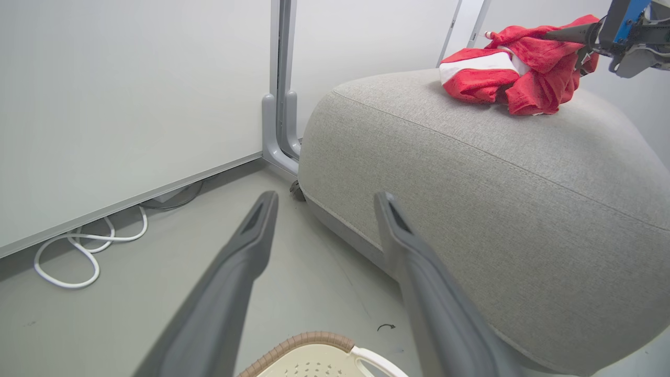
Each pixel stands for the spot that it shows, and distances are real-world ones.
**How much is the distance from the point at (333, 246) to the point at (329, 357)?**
30.5 cm

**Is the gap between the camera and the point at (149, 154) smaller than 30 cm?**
no

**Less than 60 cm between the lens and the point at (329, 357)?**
yes

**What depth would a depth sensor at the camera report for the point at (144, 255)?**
49.9 cm

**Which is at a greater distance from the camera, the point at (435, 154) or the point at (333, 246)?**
the point at (333, 246)

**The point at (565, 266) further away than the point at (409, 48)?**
no

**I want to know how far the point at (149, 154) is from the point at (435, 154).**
53.2 cm

